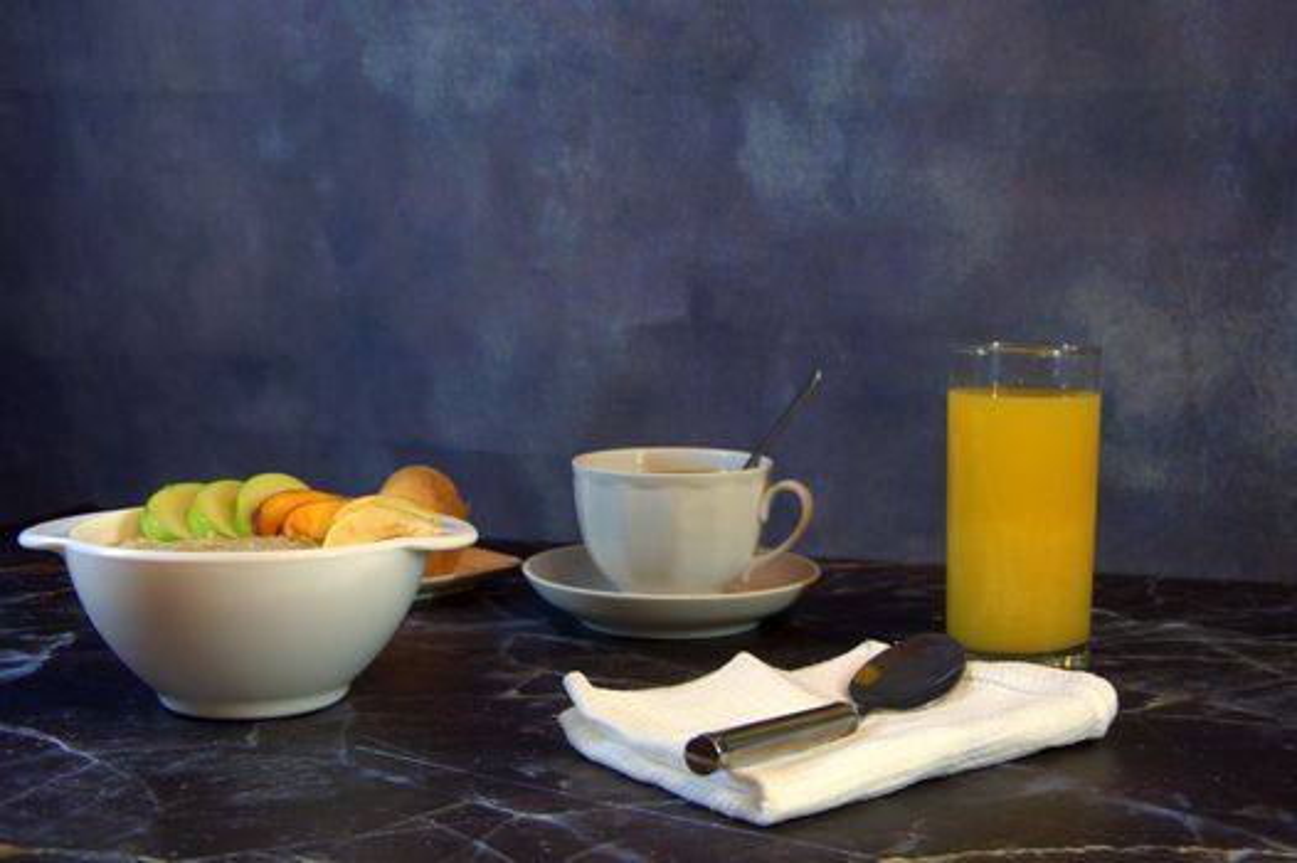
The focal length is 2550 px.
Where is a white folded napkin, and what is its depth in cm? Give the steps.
Location: (837, 765)
Endpoints: (570, 740), (1113, 716)
Size in pixels = √((1113 − 570)² + (740 − 716)²) = 544 px
Actual size ≈ 22.2 cm
Depth = focal length × actual size / size in pixels = 2550 × 22.2 / 544 = 104.1 cm
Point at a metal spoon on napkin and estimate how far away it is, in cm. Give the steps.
Location: (839, 718)
Endpoints: (689, 768), (962, 654)
Size in pixels = √((962 − 689)² + (768 − 654)²) = 296 px
Actual size ≈ 12.6 cm
Depth = focal length × actual size / size in pixels = 2550 × 12.6 / 296 = 108.5 cm
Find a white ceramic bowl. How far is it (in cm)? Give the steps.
Location: (240, 612)
Endpoints: (18, 538), (403, 617)
Size in pixels = √((403 − 18)² + (617 − 538)²) = 393 px
Actual size ≈ 16.6 cm
Depth = focal length × actual size / size in pixels = 2550 × 16.6 / 393 = 107.7 cm
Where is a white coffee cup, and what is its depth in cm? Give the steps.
Location: (679, 516)
Endpoints: (578, 511), (810, 521)
Size in pixels = √((810 − 578)² + (521 − 511)²) = 232 px
Actual size ≈ 11.4 cm
Depth = focal length × actual size / size in pixels = 2550 × 11.4 / 232 = 125.3 cm
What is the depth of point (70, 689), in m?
1.152
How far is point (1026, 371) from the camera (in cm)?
119.3
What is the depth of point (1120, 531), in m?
1.661
